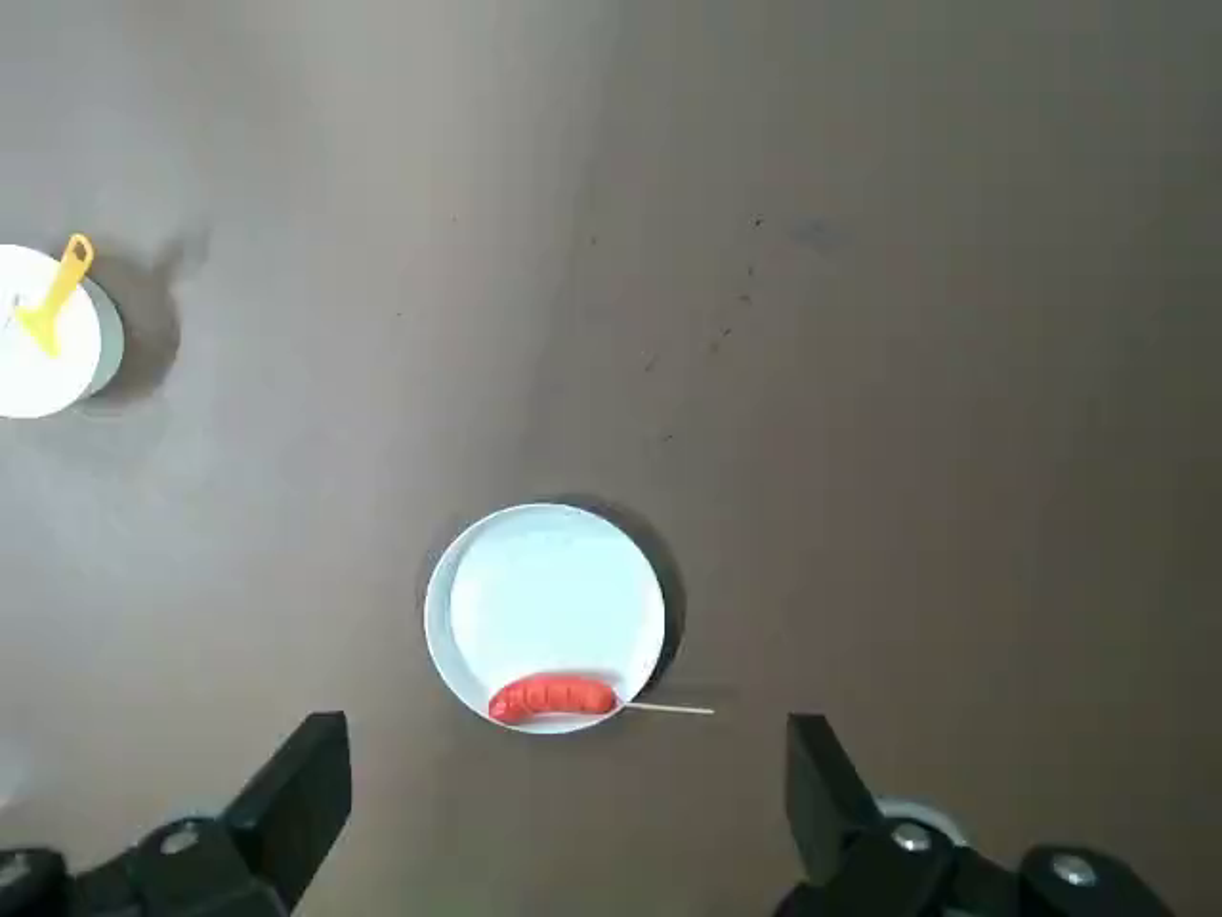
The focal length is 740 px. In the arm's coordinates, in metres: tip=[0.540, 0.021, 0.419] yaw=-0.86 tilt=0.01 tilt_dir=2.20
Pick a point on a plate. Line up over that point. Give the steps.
Plate: pixel (545, 587)
Spot straight below the gripper: (607, 470)
Offset right in the picture ≈ -0.049 m
Offset up in the picture ≈ -0.091 m
Picture right, in the arm's axes = (cos(yaw), sin(yaw)) = (cos(-0.86), sin(-0.86)) = (0.652, -0.758)
Picture up, in the arm's axes = (-sin(yaw), cos(yaw)) = (0.758, 0.652)
Move = offset right * picture right + offset up * picture up = -0.049 * (0.652, -0.758) + (-0.091) * (0.758, 0.652) = (-0.101, -0.022) m
Target = tip + move = (0.540, 0.021) + (-0.101, -0.022) = (0.439, -0.001) m
Distance to move = sqrt((-0.101)^2 + (-0.022)^2) = 0.103 m
Lined up before the move (within 0.02 m)? 0.103 >= 0.02, so no
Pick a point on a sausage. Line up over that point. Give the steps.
Sausage: pixel (531, 696)
Spot straight below the gripper: (607, 470)
Offset right in the picture ≈ -0.058 m
Offset up in the picture ≈ -0.170 m
Picture right, in the arm's axes = (cos(yaw), sin(yaw)) = (cos(-0.86), sin(-0.86)) = (0.652, -0.758)
Picture up, in the arm's axes = (-sin(yaw), cos(yaw)) = (0.758, 0.652)
Move = offset right * picture right + offset up * picture up = -0.058 * (0.652, -0.758) + (-0.170) * (0.758, 0.652) = (-0.167, -0.067) m
Target = tip + move = (0.540, 0.021) + (-0.167, -0.067) = (0.373, -0.046) m
Distance to move = sqrt((-0.167)^2 + (-0.067)^2) = 0.180 m
Lined up before the move (within 0.02 m)? 0.180 >= 0.02, so no
